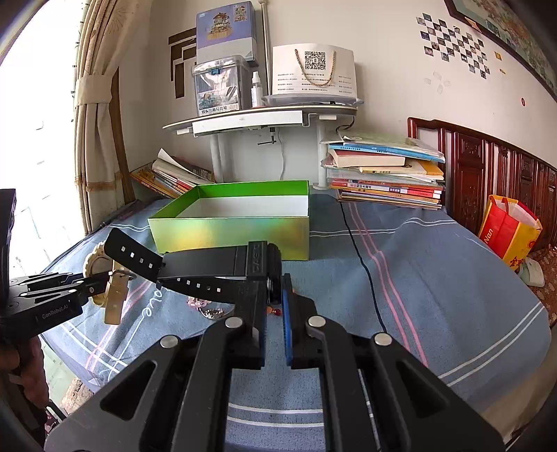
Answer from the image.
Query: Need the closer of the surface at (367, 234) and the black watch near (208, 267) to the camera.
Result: The black watch near (208, 267).
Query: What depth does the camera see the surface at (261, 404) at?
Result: Roughly 13.3 cm.
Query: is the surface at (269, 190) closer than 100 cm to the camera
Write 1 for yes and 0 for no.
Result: 1
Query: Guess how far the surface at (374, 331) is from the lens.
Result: Roughly 19.1 cm.
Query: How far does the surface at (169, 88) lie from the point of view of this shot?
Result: Roughly 62.5 cm.
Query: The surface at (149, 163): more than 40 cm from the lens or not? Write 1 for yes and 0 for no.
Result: 1
